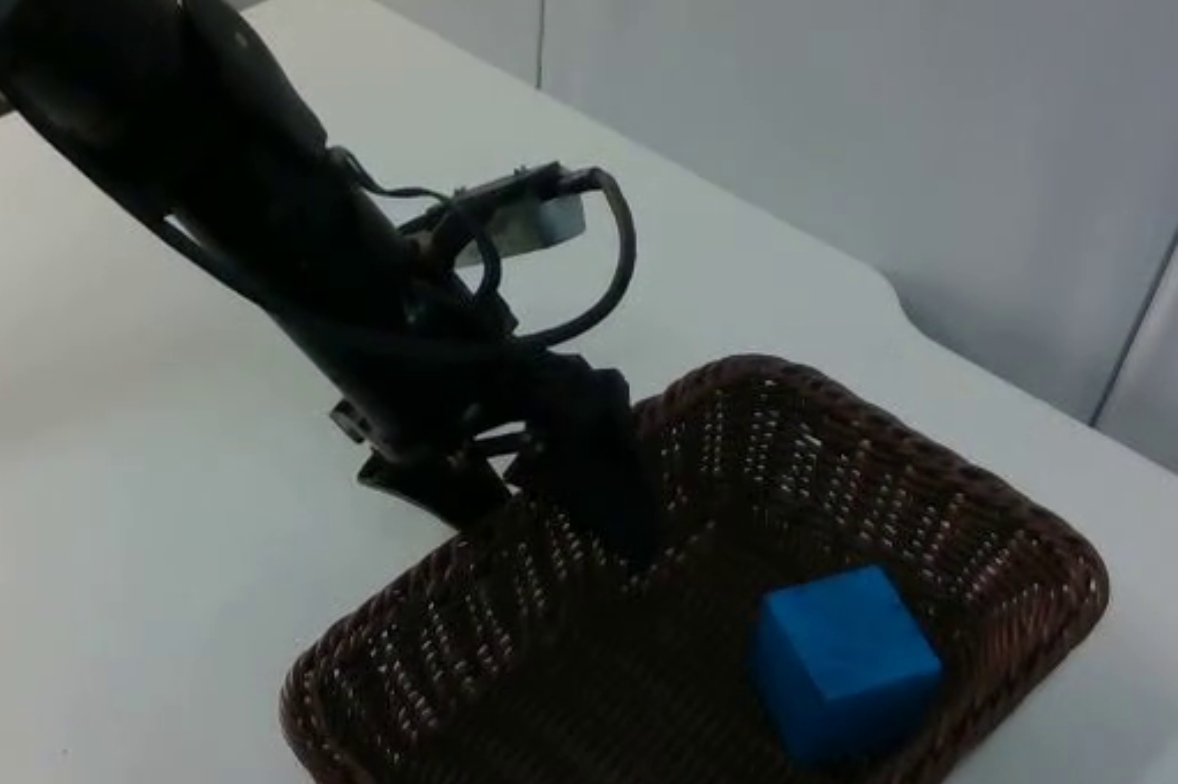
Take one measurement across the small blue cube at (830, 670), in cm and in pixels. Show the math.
Physical span ≈ 6.7 cm
Edge pixels: (764, 702), (918, 628)
Span in the image = √((918 - 764)² + (702 - 628)²) = 171 px
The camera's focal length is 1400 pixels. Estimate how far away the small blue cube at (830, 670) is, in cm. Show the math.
Distance from the camera = focal length × physical span / span in the image = 1400 × 6.7 / 171 = 54.9 cm
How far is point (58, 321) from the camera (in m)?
0.76
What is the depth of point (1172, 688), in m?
0.60
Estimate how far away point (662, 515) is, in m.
0.63
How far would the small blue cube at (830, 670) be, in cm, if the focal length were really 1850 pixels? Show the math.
Distance from the camera = focal length × physical span / span in the image = 1850 × 6.7 / 171 = 72.5 cm
